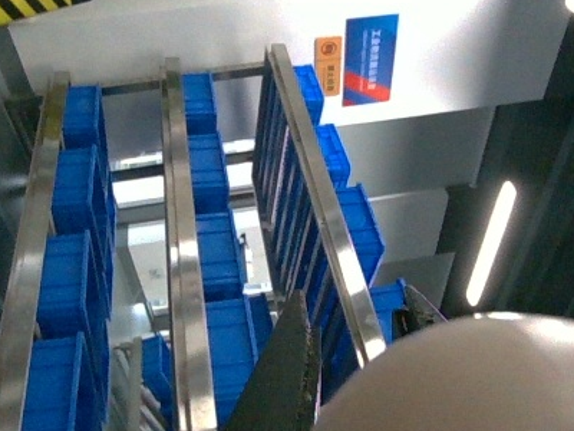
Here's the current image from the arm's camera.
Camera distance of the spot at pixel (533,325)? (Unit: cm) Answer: Seen from the camera, the spot at pixel (533,325) lies at a depth of 7.8 cm.
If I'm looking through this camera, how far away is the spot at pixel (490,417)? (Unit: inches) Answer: The distance from the camera to the spot at pixel (490,417) is 2.6 in.
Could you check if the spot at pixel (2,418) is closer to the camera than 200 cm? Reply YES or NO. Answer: YES
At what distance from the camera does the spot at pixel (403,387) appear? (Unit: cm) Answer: Relative to the camera, the spot at pixel (403,387) sits at a depth of 7.3 cm.
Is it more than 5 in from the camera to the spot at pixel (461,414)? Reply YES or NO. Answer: NO
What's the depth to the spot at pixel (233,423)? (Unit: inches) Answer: In camera coordinates, the spot at pixel (233,423) has a depth of 3.2 in.
